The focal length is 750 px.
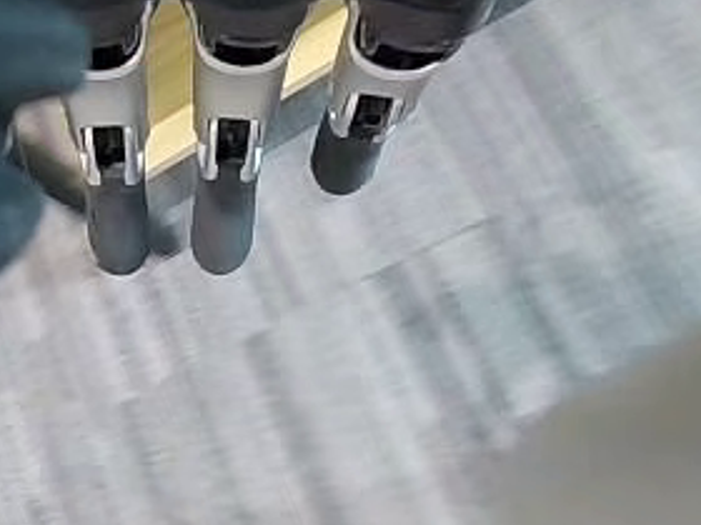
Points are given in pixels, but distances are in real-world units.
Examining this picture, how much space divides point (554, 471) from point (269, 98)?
1.383 feet

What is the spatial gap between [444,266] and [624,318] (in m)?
0.111

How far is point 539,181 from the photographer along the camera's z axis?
536 mm

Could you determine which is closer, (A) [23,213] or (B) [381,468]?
(A) [23,213]

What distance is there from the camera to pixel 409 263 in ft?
1.788

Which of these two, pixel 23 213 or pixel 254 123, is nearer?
pixel 23 213

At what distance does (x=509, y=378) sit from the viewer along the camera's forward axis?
0.517 m

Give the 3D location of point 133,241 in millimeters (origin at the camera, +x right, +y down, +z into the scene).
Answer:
(-46, -5, 154)

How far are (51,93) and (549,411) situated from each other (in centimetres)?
49.3

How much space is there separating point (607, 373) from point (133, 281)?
34.2cm

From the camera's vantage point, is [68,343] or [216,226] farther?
[68,343]

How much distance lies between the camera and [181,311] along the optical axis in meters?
0.577

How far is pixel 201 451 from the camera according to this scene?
0.554 metres

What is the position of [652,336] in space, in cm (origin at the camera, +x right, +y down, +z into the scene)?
(17.6, 4.5, 50.4)

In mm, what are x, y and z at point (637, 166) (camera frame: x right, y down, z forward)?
(173, -59, 524)

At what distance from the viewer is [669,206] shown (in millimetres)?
516

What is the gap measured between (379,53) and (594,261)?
425mm

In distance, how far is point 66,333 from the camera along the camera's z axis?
597 millimetres

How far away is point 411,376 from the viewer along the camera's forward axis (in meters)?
0.531

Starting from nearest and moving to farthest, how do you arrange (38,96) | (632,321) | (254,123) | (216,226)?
(38,96) → (254,123) → (216,226) → (632,321)

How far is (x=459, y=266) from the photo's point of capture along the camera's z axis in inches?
21.15

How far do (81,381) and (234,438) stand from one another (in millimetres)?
143

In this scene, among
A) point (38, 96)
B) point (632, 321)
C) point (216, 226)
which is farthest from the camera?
point (632, 321)
